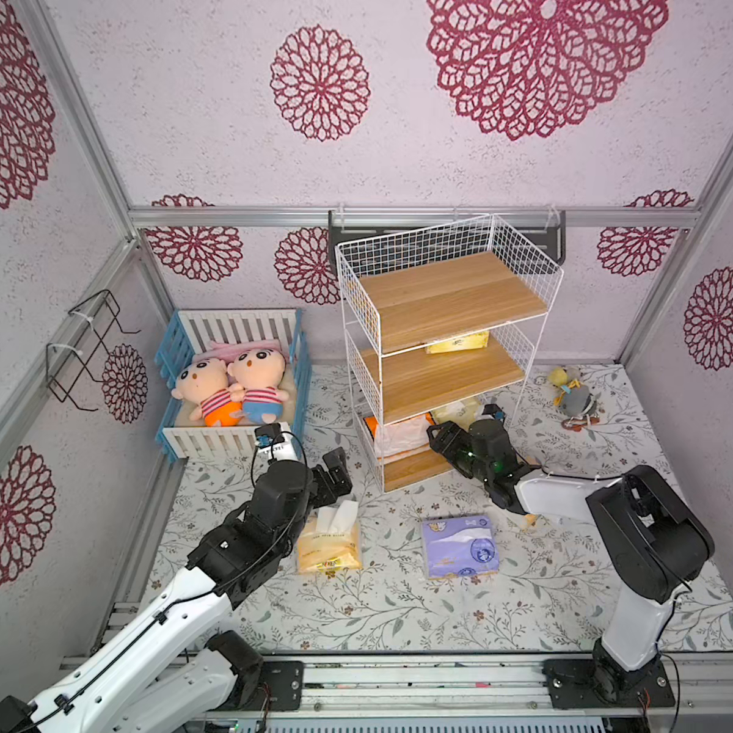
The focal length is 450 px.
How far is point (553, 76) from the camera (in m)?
0.78
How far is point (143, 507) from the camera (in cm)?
102.4
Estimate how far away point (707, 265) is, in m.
0.98
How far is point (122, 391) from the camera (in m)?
0.97
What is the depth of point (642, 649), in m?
0.60
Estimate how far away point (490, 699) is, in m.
0.75
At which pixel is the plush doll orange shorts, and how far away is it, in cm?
(206, 384), 102.0 cm
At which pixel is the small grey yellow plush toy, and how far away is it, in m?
(575, 400), 1.086 m
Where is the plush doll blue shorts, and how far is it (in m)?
(260, 374), 1.009 m
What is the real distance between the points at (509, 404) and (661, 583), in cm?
70.2
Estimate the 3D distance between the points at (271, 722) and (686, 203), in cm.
126.1
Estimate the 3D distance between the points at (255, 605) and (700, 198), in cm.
120.0
